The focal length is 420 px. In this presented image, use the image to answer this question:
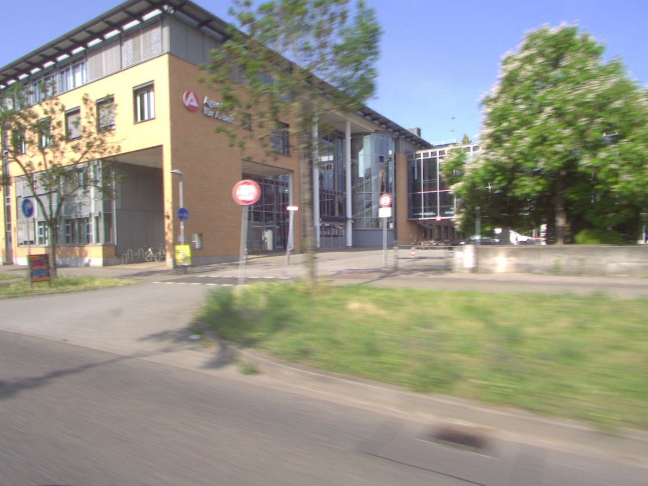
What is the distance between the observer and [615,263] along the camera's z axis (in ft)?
39.6

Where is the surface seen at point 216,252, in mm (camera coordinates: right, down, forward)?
(-6476, 547, 25196)

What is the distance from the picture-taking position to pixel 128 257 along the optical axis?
27567mm

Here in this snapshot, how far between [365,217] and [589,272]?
34488mm

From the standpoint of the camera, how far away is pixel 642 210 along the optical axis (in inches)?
612

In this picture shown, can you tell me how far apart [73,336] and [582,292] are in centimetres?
1070

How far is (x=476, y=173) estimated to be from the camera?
1748cm

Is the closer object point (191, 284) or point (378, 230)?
point (191, 284)

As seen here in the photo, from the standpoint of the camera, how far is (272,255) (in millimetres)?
30213

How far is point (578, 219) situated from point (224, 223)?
1876cm

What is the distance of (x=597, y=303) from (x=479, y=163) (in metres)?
10.9

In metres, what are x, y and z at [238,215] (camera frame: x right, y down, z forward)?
(-5.48, -1.68, 26.75)

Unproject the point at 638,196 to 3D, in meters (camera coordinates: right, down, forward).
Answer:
(10.97, -1.55, 14.58)

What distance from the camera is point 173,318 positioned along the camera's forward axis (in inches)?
341

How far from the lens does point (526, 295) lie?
8.63 meters

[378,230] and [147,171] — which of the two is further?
[378,230]

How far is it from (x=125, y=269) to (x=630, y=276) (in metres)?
23.4

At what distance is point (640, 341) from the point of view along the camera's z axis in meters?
5.45

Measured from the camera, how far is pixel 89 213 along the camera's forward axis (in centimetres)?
2685

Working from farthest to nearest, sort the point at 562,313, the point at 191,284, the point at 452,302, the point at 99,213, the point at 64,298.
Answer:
1. the point at 99,213
2. the point at 191,284
3. the point at 64,298
4. the point at 452,302
5. the point at 562,313

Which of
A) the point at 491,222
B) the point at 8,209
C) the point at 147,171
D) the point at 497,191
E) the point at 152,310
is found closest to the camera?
the point at 152,310

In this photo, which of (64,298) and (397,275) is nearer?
(64,298)

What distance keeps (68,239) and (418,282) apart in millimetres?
26214
